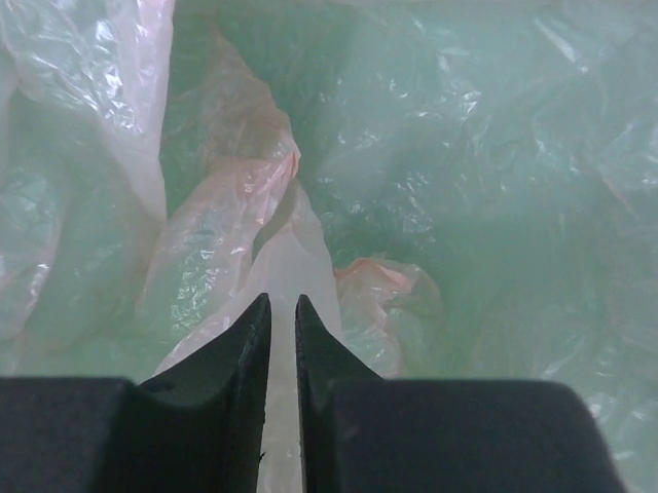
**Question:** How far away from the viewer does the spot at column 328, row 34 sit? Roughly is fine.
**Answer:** 20 centimetres

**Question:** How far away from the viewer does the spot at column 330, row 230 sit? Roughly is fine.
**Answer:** 27 centimetres

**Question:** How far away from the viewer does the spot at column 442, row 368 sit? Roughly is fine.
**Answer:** 22 centimetres

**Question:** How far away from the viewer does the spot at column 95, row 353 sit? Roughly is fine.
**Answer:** 17 centimetres

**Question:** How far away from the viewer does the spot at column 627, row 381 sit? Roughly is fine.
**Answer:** 14 centimetres

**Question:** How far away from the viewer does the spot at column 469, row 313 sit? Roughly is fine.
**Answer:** 20 centimetres

